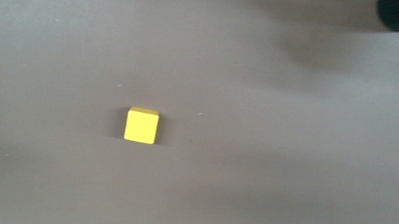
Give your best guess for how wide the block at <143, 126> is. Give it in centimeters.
5.4 cm
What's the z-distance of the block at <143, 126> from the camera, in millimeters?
515 mm
